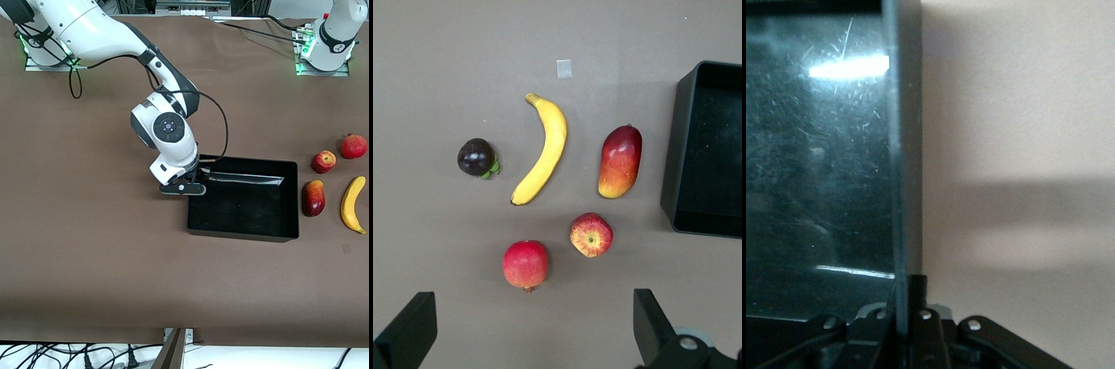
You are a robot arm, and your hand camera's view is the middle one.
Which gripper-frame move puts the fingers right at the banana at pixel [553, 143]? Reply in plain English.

Approximately 0.1 inches to the right, 2.9 inches up and 15.2 inches forward.

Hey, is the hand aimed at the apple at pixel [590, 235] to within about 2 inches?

no

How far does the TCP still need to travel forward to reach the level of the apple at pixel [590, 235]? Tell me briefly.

Looks like 14.3 inches.

